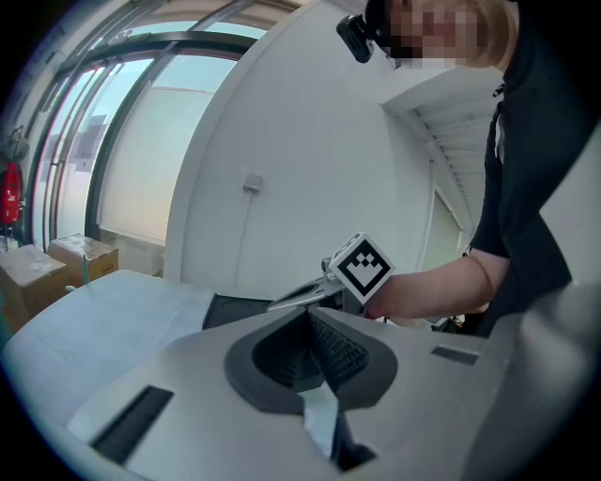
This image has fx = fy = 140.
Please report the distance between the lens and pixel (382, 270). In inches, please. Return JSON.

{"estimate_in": 6.3}

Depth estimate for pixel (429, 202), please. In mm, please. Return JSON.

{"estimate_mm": 1397}

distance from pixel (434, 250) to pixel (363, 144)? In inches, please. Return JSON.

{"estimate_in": 72.2}

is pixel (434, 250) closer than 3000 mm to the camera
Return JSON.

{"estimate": true}

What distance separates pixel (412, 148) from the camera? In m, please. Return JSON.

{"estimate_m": 1.162}

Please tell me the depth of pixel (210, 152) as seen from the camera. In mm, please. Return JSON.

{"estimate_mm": 581}

